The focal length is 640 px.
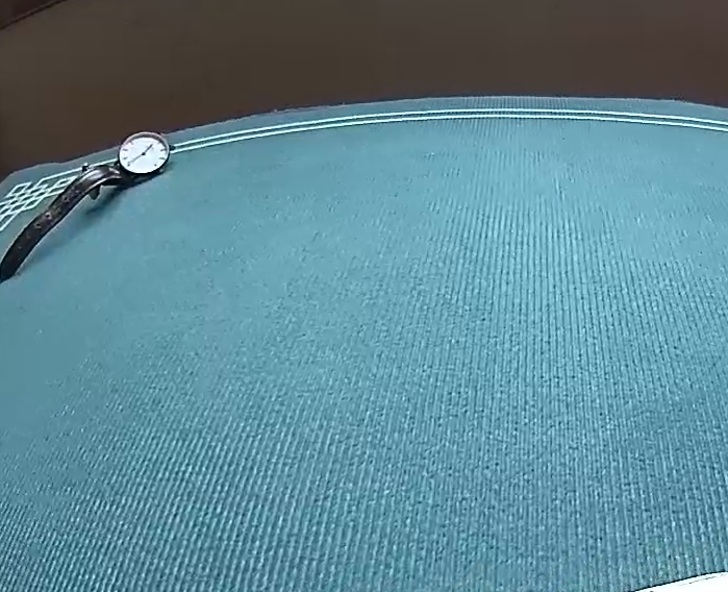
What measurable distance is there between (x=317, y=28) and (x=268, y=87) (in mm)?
72

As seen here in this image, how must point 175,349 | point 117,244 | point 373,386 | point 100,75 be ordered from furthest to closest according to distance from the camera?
point 100,75 > point 117,244 > point 175,349 > point 373,386

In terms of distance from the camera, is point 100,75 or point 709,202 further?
point 100,75

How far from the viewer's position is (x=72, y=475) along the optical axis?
7.01 inches

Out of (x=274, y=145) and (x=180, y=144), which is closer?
(x=274, y=145)

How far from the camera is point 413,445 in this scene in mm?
162

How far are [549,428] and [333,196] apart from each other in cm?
16.6

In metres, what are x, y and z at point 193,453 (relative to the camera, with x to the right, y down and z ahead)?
(-0.050, 0.042, 0.175)

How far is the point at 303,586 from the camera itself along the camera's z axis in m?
0.13

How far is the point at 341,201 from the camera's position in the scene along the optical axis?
0.939 feet

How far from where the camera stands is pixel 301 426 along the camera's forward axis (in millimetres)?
175

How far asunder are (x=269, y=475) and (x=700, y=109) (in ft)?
1.14

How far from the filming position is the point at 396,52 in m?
0.55

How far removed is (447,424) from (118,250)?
19.9cm

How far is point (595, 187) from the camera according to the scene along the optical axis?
0.885ft

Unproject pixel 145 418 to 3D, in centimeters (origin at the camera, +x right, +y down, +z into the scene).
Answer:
(-7.0, 3.4, 19.2)

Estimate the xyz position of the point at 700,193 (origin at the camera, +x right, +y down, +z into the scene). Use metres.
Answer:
(0.146, -0.053, 0.259)

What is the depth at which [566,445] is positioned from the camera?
6.06 inches

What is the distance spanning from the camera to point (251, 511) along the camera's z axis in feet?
0.51

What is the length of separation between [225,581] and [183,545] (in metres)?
0.02

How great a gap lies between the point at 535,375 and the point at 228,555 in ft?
0.32

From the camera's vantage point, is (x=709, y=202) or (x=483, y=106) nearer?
(x=709, y=202)

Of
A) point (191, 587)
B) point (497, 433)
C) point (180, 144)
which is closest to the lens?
point (191, 587)
